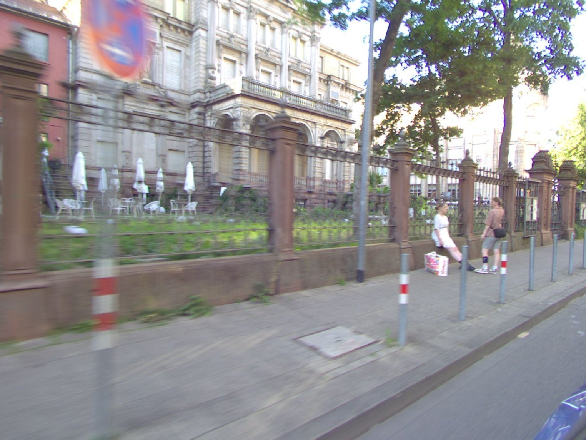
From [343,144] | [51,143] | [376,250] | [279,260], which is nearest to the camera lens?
[279,260]

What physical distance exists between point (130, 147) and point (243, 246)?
840 inches

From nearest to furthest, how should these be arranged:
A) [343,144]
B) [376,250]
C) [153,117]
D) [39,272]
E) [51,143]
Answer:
[39,272] < [153,117] < [343,144] < [376,250] < [51,143]

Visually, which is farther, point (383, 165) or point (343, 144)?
point (383, 165)

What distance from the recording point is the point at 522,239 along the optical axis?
13.4 metres

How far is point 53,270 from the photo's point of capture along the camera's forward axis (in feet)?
12.0

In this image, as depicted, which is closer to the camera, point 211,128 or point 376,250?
point 211,128

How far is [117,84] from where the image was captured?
2.08 m

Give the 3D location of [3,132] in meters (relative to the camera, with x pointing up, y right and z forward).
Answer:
(4.59, -15.86, 19.81)

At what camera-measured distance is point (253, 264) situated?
17.3ft

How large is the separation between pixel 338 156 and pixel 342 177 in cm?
35

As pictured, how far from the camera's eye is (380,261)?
7.44 metres

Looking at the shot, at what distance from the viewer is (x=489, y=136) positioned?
59.2 metres

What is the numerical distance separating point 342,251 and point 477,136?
203ft

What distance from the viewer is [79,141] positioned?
2208cm

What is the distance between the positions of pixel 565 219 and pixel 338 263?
16439mm

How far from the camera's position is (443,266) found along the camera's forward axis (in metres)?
8.04

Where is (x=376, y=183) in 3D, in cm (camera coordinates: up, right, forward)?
(83, 193, 902)

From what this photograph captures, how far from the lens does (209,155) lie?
26570mm

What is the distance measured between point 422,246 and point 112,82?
773 centimetres

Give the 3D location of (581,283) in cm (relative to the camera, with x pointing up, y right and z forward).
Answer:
(-122, 579, 813)

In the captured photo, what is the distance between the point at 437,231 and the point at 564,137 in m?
27.3

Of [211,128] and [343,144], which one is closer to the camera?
[211,128]
